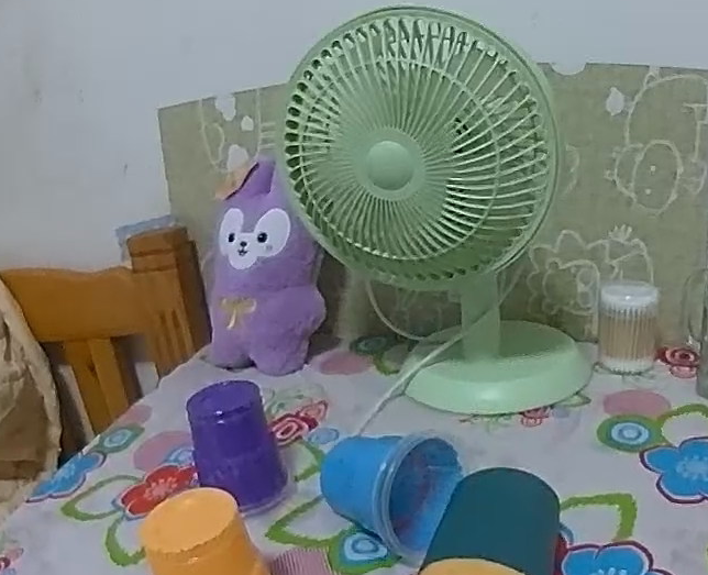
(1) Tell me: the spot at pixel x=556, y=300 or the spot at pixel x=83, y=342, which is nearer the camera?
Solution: The spot at pixel x=556, y=300.
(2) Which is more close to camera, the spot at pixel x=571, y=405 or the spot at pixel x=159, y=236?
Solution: The spot at pixel x=571, y=405.
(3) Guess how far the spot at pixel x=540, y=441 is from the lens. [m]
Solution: 0.487 meters.
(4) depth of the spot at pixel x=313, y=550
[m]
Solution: 0.404 meters.
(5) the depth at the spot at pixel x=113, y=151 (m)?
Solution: 0.818 meters.
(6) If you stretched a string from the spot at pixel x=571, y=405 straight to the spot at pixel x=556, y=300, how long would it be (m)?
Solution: 0.163 meters.
